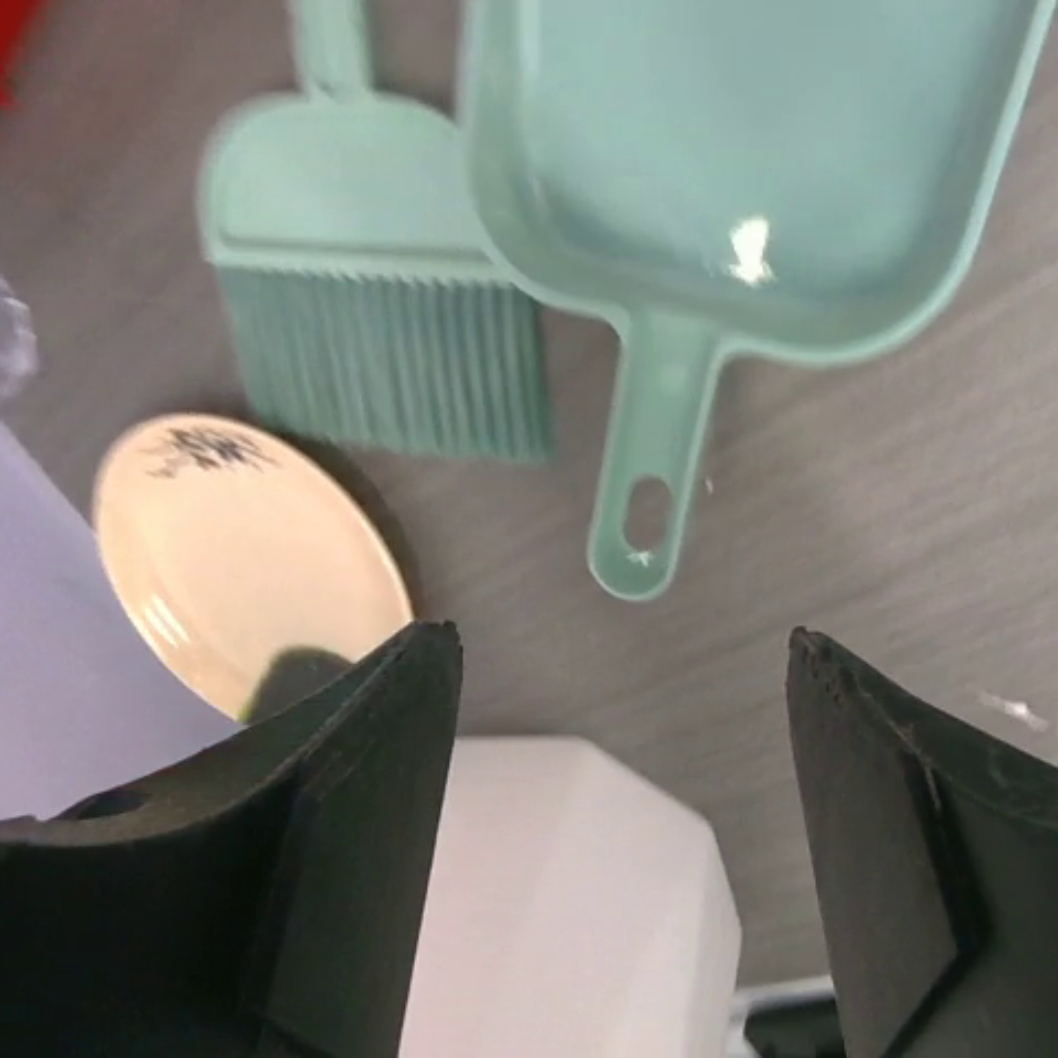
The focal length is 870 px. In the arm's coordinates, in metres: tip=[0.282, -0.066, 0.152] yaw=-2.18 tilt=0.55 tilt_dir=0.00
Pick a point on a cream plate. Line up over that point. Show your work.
Cream plate: pixel (239, 556)
Going straight down, the gripper lands at: (772, 416)
Offset right in the image ~ -0.222 m
Offset up in the image ~ -0.083 m
Image right, in the arm's axes = (cos(yaw), sin(yaw)) = (cos(-2.18), sin(-2.18)) = (-0.572, -0.820)
Image up, in the arm's axes = (-sin(yaw), cos(yaw)) = (0.820, -0.572)
Move = offset right * image right + offset up * image up = -0.222 * (-0.572, -0.820) + (-0.083) * (0.820, -0.572) = (0.059, 0.230) m
New position = tip + move = (0.282, -0.066) + (0.059, 0.230) = (0.341, 0.164) m
Length of the move = sqrt(0.059**2 + 0.230**2) = 0.237 m
Lined up before the move (within 0.02 m)? 0.237 >= 0.02, so no
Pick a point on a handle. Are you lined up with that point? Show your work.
Handle: pixel (671, 362)
Going straight down, the gripper lands at: (772, 416)
Offset right in the image ~ -0.025 m
Offset up in the image ~ 0.020 m
Image right, in the arm's axes = (cos(yaw), sin(yaw)) = (cos(-2.18), sin(-2.18)) = (-0.572, -0.820)
Image up, in the arm's axes = (-sin(yaw), cos(yaw)) = (0.820, -0.572)
Move = offset right * image right + offset up * image up = -0.025 * (-0.572, -0.820) + 0.020 * (0.820, -0.572) = (0.031, 0.009) m
New position = tip + move = (0.282, -0.066) + (0.031, 0.009) = (0.313, -0.057) m
Length of the move = sqrt(0.031**2 + 0.009**2) = 0.032 m
Lined up (within 0.02 m)? 0.032 >= 0.02, so no
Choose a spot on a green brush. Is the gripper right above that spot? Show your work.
Green brush: pixel (382, 331)
Going straight down, the gripper lands at: (772, 416)
Offset right in the image ~ -0.135 m
Offset up in the image ~ 0.018 m
Image right, in the arm's axes = (cos(yaw), sin(yaw)) = (cos(-2.18), sin(-2.18)) = (-0.572, -0.820)
Image up, in the arm's axes = (-sin(yaw), cos(yaw)) = (0.820, -0.572)
Move = offset right * image right + offset up * image up = -0.135 * (-0.572, -0.820) + 0.018 * (0.820, -0.572) = (0.092, 0.100) m
New position = tip + move = (0.282, -0.066) + (0.092, 0.100) = (0.374, 0.034) m
Length of the move = sqrt(0.092**2 + 0.100**2) = 0.136 m
Lined up (within 0.02 m)? 0.136 >= 0.02, so no
